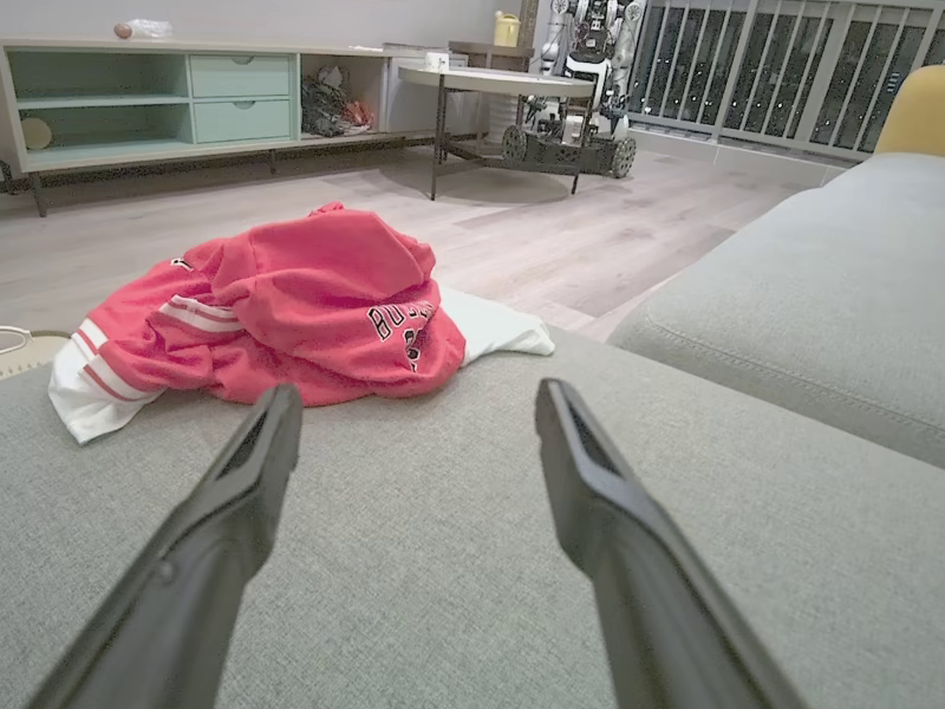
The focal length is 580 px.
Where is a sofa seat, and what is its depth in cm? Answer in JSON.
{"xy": [904, 317], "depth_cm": 60.7}
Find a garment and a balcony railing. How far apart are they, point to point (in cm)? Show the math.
Garment: pixel (294, 303), depth ~ 35.7 cm
Balcony railing: pixel (771, 66), depth ~ 338.4 cm
Difference across the image ~ 275.7 cm
Depth difference = 338.4 - 35.7 = 302.7 cm
Distance = sqrt(difference across the image**2 + depth difference**2) = sqrt(275.7**2 + 302.7**2) = 409.4 cm
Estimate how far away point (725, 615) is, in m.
0.062
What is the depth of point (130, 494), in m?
0.303
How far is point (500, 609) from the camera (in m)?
0.246
